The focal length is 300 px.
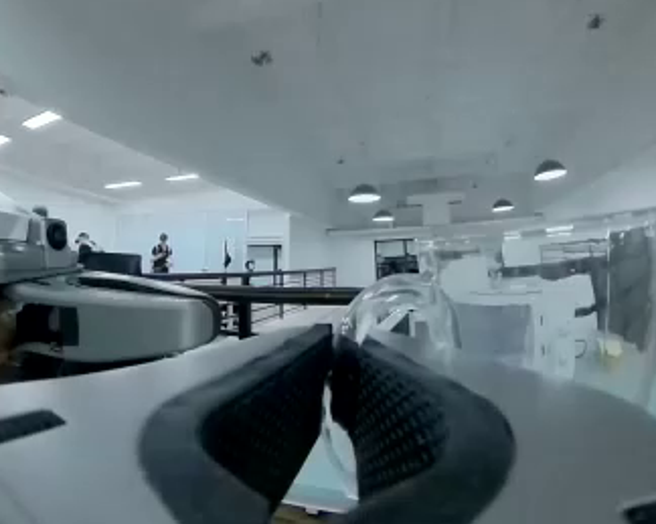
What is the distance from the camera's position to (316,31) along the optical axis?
8.363 feet

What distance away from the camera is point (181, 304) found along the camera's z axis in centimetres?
14.5

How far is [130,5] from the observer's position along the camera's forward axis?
1700 mm

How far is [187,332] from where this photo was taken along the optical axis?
0.147 meters

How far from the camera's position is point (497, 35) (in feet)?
7.970

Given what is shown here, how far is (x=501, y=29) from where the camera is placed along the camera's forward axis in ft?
7.656

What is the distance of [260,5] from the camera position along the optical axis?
2140 mm

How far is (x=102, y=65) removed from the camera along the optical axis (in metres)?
1.890

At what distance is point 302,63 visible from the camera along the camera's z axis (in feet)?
9.928

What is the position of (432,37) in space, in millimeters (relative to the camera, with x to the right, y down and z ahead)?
(1145, -2386, 2580)

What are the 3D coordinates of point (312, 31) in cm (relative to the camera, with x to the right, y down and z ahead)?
(-19.2, -233.5, 252.9)

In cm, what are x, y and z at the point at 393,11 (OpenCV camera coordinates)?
(63.5, -240.3, 224.9)
